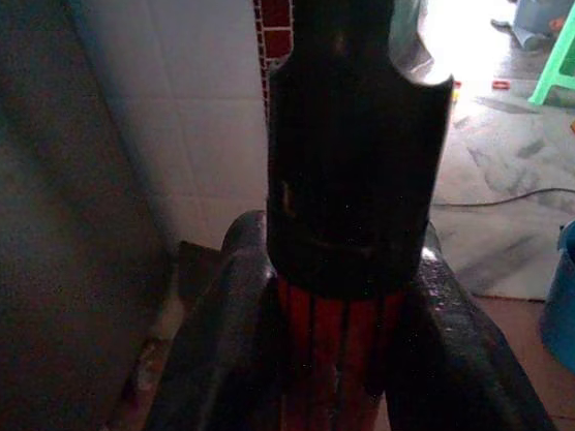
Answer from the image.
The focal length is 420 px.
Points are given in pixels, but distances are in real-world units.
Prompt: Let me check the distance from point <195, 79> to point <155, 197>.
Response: 329 millimeters.

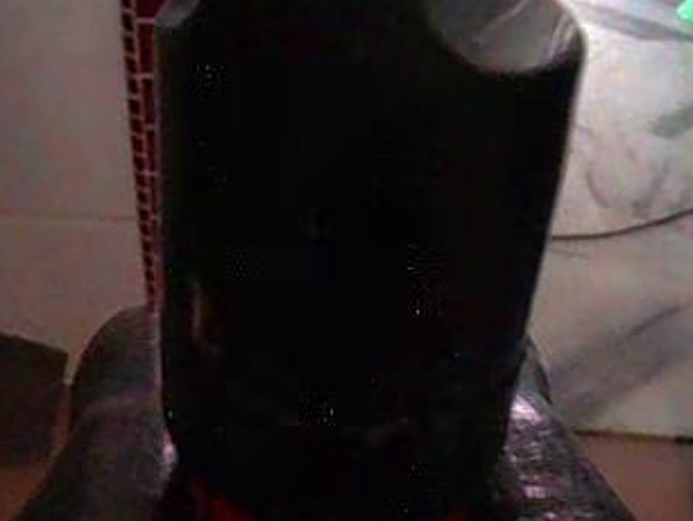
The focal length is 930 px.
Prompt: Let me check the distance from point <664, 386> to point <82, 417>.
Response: 1102 millimeters.

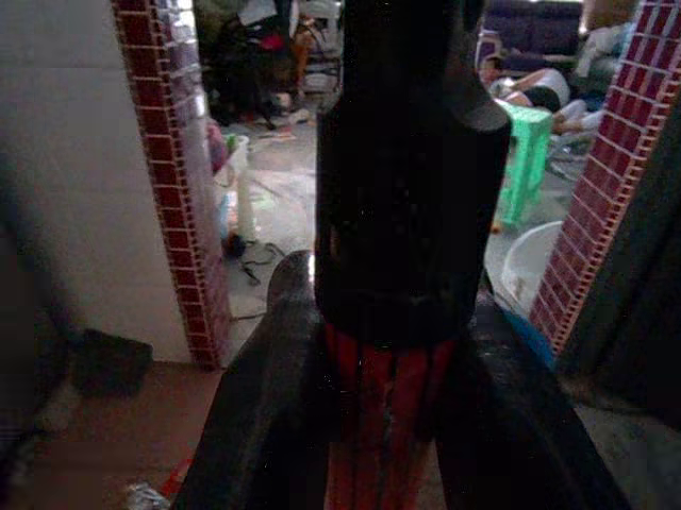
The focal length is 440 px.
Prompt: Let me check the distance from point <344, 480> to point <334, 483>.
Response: 4 millimeters.

